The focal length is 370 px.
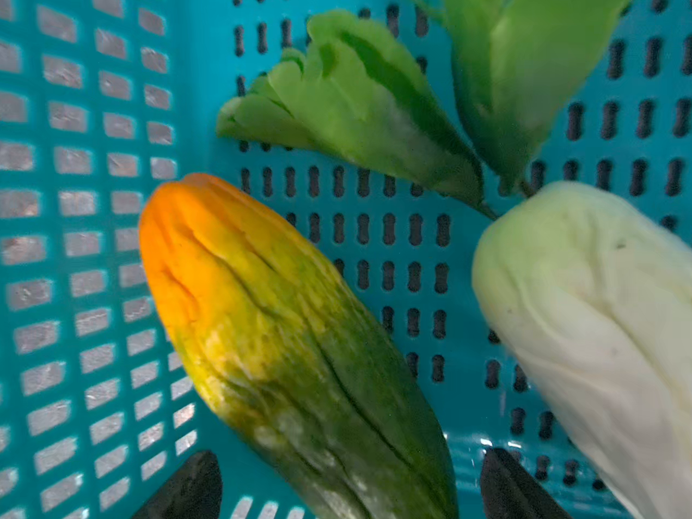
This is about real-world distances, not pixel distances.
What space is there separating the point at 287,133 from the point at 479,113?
0.223ft

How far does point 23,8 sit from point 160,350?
95mm

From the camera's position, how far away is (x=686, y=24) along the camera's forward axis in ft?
0.323

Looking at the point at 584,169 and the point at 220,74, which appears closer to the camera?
the point at 584,169

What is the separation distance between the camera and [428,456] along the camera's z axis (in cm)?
9.6

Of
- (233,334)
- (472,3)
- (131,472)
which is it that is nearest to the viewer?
(472,3)

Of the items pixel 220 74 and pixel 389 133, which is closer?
pixel 389 133

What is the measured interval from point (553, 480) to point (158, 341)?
0.473 ft

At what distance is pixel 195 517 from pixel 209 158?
10.7 centimetres

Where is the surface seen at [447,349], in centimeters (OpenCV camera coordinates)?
(3.6, 3.0, 12.7)

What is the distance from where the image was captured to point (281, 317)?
0.092 meters

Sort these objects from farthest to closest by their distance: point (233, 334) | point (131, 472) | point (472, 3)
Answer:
point (131, 472), point (233, 334), point (472, 3)

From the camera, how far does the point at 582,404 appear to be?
0.082 metres

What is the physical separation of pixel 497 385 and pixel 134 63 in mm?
153

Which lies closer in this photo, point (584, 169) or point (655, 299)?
point (655, 299)

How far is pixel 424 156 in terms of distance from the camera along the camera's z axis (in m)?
0.094

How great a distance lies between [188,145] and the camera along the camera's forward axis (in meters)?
0.132

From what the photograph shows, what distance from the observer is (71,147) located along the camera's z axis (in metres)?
0.100

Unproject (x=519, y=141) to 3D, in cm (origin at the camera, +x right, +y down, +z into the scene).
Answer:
(3.6, -2.3, 7.7)

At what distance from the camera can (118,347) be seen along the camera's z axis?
0.114 metres

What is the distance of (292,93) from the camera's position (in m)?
0.119

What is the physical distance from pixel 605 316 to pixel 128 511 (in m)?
0.149

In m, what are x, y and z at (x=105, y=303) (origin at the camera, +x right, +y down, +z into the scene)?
(-0.072, 0.012, 0.110)
